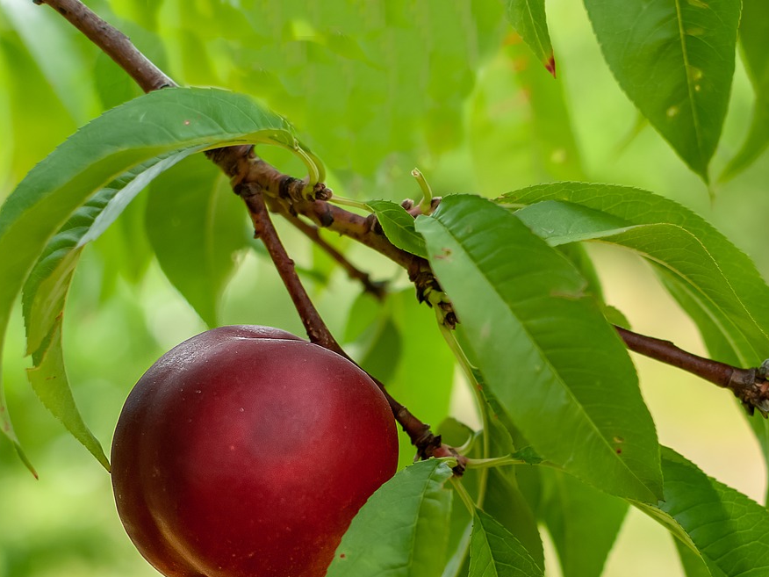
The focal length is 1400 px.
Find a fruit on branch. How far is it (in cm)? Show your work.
Pixel: (249, 461)
Edges: (147, 559), (352, 364)
Span in the image = √((352 − 147)² + (559 − 364)²) = 283 px
Actual span ≈ 6.2 cm
Depth = focal length × actual span ÷ span in the image = 1400 × 6.2 ÷ 283 = 30.7 cm
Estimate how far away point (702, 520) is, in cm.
31.2
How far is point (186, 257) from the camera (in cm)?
41.9
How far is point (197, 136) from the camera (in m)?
0.268
